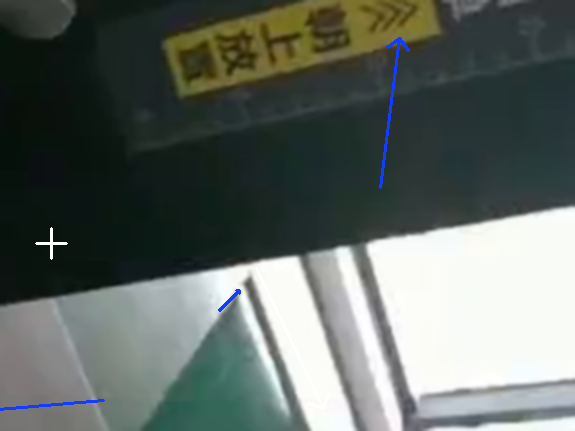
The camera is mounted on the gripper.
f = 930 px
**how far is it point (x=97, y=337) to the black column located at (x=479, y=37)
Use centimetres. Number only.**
33.1

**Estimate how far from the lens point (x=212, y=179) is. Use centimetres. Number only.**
35.6

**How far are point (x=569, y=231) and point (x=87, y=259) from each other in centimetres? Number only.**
287.9

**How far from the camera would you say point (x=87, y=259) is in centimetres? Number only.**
38.8

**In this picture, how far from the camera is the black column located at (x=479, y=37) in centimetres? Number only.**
30.5

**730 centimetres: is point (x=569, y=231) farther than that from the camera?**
No

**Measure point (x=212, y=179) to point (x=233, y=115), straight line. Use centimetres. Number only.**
2.9

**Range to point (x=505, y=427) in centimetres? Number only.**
352.0

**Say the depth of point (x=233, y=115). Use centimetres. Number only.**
34.1

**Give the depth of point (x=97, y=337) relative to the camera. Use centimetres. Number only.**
55.2

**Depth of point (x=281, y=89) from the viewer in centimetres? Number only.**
33.2

